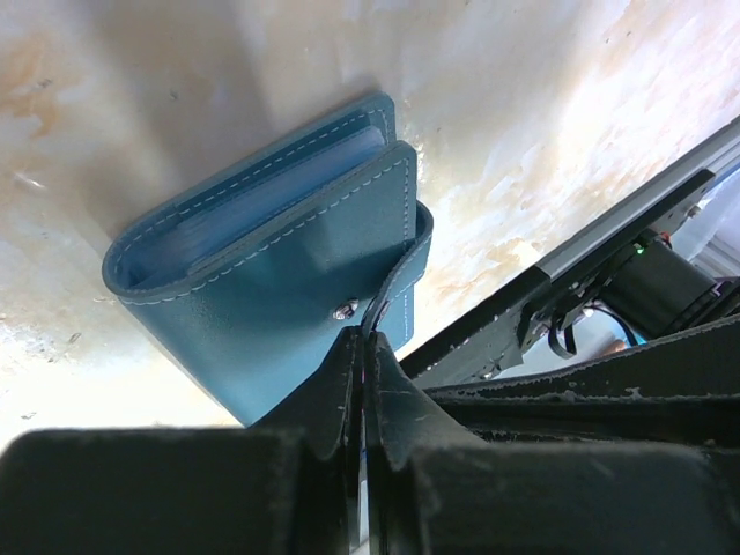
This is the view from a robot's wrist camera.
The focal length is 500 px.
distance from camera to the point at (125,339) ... 129 mm.
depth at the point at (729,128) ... 379 mm.
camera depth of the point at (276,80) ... 104 mm.
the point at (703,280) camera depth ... 346 mm.
